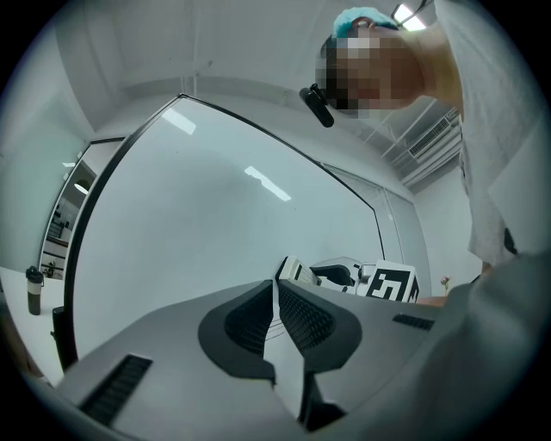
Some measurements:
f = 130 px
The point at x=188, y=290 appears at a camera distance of 15.9 cm.
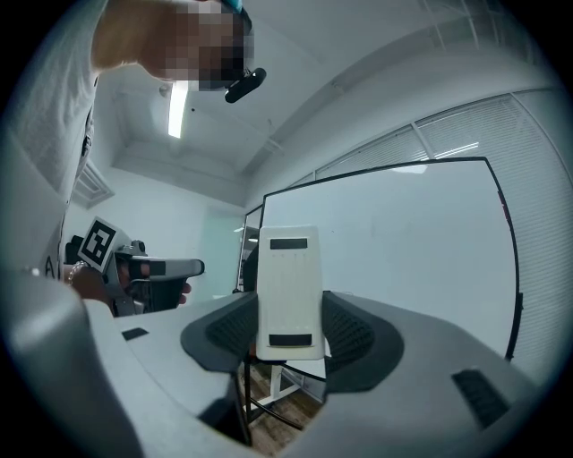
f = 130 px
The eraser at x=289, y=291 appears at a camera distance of 9.5 cm.
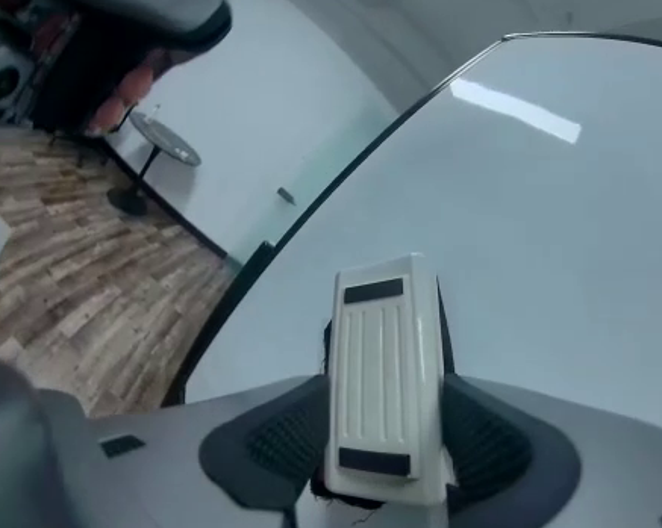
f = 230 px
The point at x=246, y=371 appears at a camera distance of 24.9 cm.
